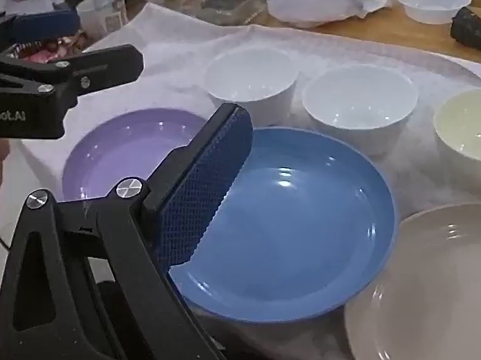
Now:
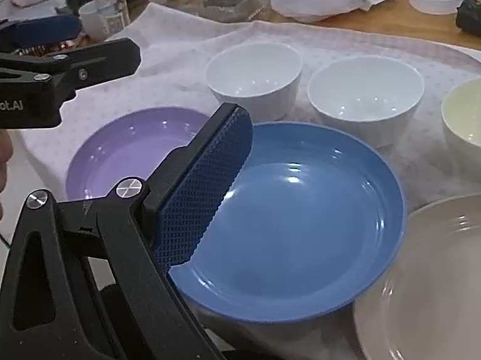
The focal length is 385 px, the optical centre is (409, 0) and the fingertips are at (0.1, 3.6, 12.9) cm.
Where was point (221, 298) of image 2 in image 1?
[215, 298]
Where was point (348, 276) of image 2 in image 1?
[339, 281]
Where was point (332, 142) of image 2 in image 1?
[326, 148]
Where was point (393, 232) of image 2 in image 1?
[384, 239]
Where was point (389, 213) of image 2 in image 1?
[380, 220]
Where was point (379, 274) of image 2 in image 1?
[370, 279]
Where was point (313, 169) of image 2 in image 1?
[306, 175]
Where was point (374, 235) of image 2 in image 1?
[365, 241]
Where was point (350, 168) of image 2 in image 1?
[343, 175]
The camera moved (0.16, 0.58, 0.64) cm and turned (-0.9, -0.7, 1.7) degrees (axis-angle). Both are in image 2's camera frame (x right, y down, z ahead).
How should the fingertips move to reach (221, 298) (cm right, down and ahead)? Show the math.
In image 1: (215, 298)
Lens distortion: too large to triangulate
Depth ≈ 17.5 cm
Right of the camera ≈ -12.6 cm
Down from the camera ≈ 20.0 cm
Offset = (right, down, depth) − fingertips = (-12.6, 20.0, 17.5) − (0.1, 3.6, 12.9) = (-12.7, 16.4, 4.6) cm
Between the fingers? no
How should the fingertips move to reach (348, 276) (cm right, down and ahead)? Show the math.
In image 1: (339, 281)
Lens distortion: too large to triangulate
Depth ≈ 21.1 cm
Right of the camera ≈ -4.2 cm
Down from the camera ≈ 19.0 cm
Offset = (right, down, depth) − fingertips = (-4.2, 19.0, 21.1) − (0.1, 3.6, 12.9) = (-4.3, 15.4, 8.2) cm
Between the fingers? no
